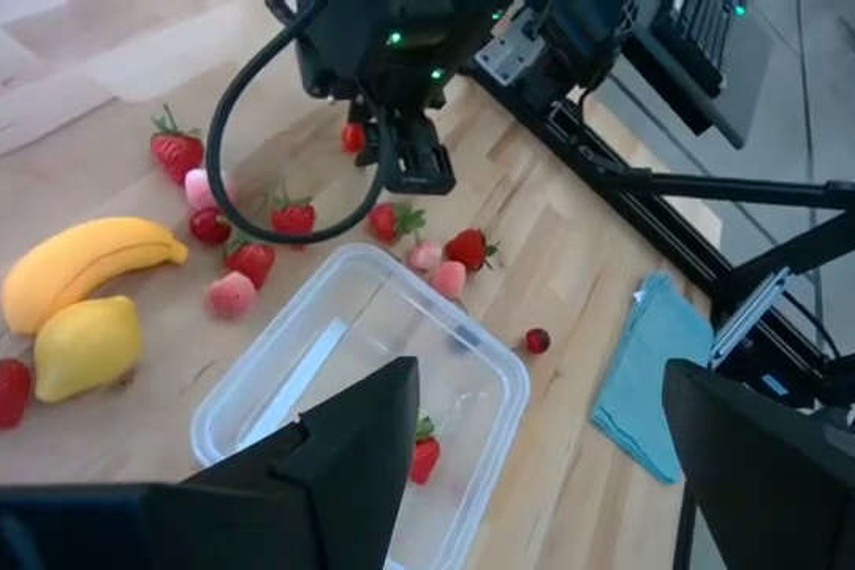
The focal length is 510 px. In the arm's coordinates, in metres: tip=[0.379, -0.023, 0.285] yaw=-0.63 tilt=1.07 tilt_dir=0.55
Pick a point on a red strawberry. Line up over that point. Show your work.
Red strawberry: pixel (178, 148)
Going straight down, the gripper lands at: (239, 540)
Gap right in the image ≈ -0.112 m
Gap up in the image ≈ 0.229 m
Image right, in the arm's axes = (cos(yaw), sin(yaw)) = (cos(-0.63), sin(-0.63)) = (0.808, -0.589)
Image up, in the arm's axes = (-sin(yaw), cos(yaw)) = (0.589, 0.808)
Move = gap right * image right + gap up * image up = -0.112 * (0.808, -0.589) + 0.229 * (0.589, 0.808) = (0.044, 0.251) m
New position = tip + move = (0.379, -0.023) + (0.044, 0.251) = (0.423, 0.228) m
Length of the move = sqrt(0.044^2 + 0.251^2) = 0.255 m
Lined up already (within 0.02 m)? 0.255 >= 0.02, so no
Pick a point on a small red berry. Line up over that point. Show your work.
Small red berry: pixel (535, 338)
Going straight down, the gripper lands at: (239, 540)
Gap right in the image ≈ 0.200 m
Gap up in the image ≈ 0.183 m
Image right, in the arm's axes = (cos(yaw), sin(yaw)) = (cos(-0.63), sin(-0.63)) = (0.808, -0.589)
Image up, in the arm's axes = (-sin(yaw), cos(yaw)) = (0.589, 0.808)
Move = gap right * image right + gap up * image up = 0.200 * (0.808, -0.589) + 0.183 * (0.589, 0.808) = (0.269, 0.030) m
New position = tip + move = (0.379, -0.023) + (0.269, 0.030) = (0.648, 0.007) m
Length of the move = sqrt(0.269^2 + 0.030^2) = 0.271 m
Lined up already (within 0.02 m)? 0.271 >= 0.02, so no
